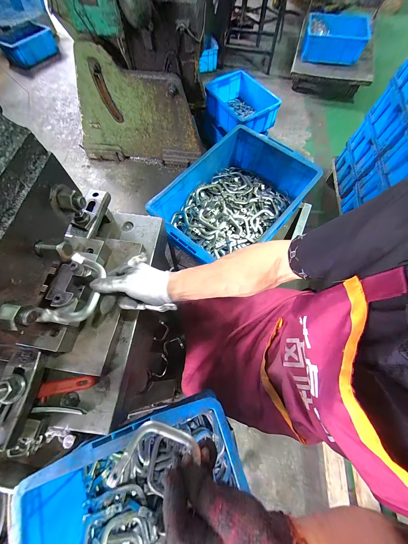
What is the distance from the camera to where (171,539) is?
0.202 meters

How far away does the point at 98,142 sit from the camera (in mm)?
1509

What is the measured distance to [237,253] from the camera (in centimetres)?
35.4

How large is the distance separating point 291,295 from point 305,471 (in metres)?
1.029

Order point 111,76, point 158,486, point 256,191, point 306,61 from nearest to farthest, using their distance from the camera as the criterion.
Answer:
point 158,486
point 256,191
point 111,76
point 306,61

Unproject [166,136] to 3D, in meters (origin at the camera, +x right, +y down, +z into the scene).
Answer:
(-0.276, -0.989, 1.442)

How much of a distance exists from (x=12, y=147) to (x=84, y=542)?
651 millimetres

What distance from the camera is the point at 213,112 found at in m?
1.435

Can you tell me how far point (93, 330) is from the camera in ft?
1.187

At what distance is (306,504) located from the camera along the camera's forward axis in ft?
2.868

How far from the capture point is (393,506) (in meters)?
0.207

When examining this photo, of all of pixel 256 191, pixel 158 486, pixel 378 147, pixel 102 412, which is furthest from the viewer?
pixel 378 147

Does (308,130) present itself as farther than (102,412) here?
Yes

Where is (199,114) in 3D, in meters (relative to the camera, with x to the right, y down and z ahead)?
(-0.037, -1.203, 1.505)

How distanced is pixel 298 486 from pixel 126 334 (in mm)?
1169

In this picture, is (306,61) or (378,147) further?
(306,61)

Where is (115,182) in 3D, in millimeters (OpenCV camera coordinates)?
(-713, -718, 1587)

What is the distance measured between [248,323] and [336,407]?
11.32 inches

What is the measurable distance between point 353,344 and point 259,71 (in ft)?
8.986

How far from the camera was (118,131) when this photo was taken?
55.92 inches

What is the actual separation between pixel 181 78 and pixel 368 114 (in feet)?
3.409

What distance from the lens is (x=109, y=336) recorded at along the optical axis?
360 millimetres

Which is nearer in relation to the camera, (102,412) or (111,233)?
(102,412)
